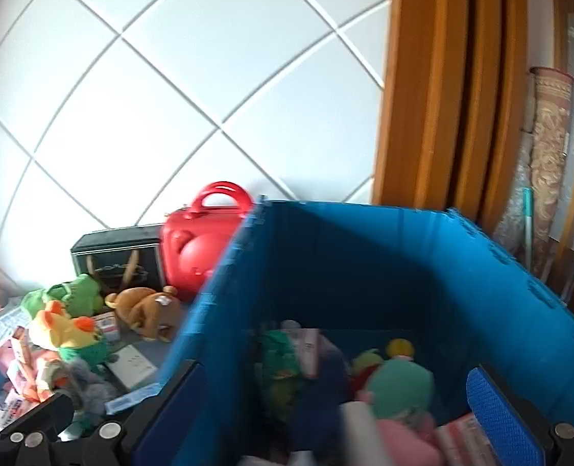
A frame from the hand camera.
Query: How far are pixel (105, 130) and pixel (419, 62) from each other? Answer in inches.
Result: 33.6
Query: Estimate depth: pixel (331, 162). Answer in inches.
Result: 34.9
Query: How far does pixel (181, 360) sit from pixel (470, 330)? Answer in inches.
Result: 17.5
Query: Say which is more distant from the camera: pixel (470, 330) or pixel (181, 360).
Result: pixel (470, 330)
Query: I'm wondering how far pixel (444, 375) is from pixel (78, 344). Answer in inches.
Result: 26.9
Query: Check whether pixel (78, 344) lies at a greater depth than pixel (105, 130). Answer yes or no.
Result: No
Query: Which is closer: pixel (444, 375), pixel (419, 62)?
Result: pixel (444, 375)
